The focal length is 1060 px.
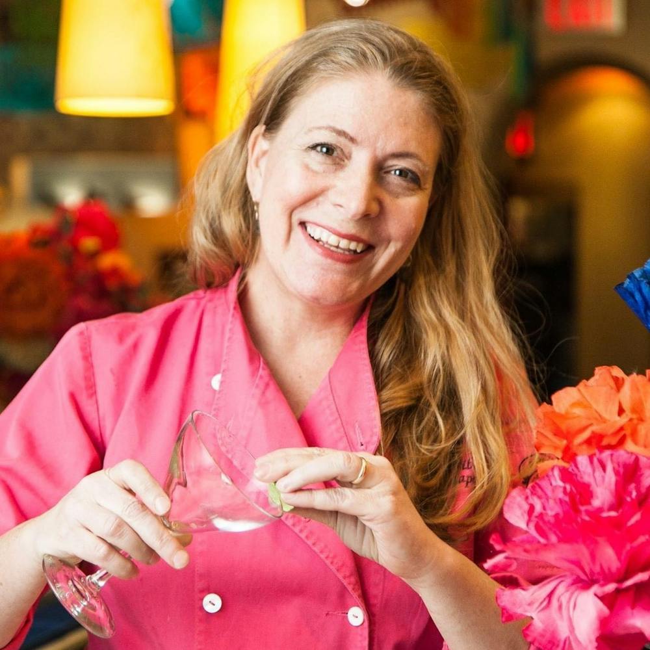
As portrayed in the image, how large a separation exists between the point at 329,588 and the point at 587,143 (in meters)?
7.78

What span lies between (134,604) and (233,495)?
0.50 m

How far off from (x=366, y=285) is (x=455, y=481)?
1.04 feet

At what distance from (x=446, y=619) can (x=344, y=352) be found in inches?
18.9

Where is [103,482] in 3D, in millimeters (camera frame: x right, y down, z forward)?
(-229, 163, 1094)

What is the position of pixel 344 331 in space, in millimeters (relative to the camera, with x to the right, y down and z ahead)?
(30, 11, 1640)

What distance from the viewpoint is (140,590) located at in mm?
1414

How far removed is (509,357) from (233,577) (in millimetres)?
549

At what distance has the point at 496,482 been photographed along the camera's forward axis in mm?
1510

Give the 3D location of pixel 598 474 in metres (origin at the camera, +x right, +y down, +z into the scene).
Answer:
(0.22, 0.12, 0.83)

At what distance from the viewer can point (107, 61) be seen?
2.51m

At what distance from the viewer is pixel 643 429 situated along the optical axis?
0.91m

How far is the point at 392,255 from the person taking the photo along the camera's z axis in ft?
5.01

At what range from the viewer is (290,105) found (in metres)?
1.55

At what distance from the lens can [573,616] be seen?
2.69 feet

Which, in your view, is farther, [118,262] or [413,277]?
[118,262]

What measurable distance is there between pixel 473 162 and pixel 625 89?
7.46 m

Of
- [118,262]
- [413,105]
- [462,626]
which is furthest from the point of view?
[118,262]

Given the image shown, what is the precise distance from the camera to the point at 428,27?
15.9ft

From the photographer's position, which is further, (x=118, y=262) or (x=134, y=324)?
(x=118, y=262)

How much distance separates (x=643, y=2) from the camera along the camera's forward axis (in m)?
6.97

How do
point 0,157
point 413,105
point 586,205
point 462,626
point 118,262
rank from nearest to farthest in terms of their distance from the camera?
1. point 462,626
2. point 413,105
3. point 118,262
4. point 0,157
5. point 586,205

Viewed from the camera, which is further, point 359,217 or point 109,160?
point 109,160
